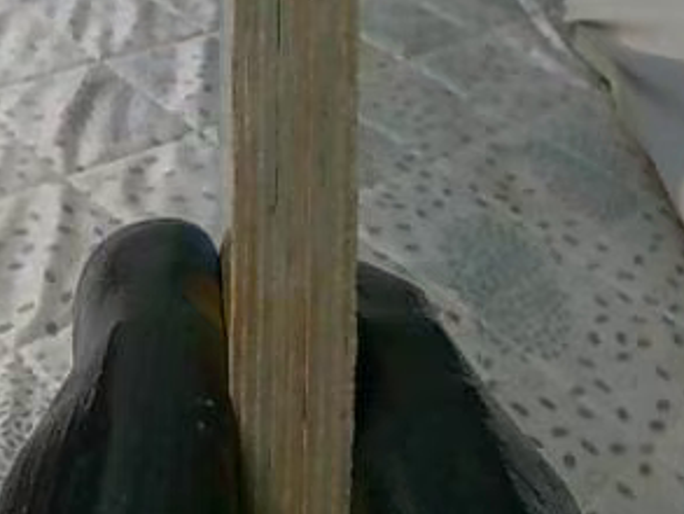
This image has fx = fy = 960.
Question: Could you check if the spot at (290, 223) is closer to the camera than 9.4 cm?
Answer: Yes.

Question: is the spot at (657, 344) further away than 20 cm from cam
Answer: Yes.

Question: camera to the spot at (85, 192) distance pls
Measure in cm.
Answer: 49.8 cm.

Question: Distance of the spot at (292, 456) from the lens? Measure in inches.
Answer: 2.6 in.

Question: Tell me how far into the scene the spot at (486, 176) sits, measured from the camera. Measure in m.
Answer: 0.594 m.

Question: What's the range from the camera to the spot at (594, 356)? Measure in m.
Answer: 0.485 m.

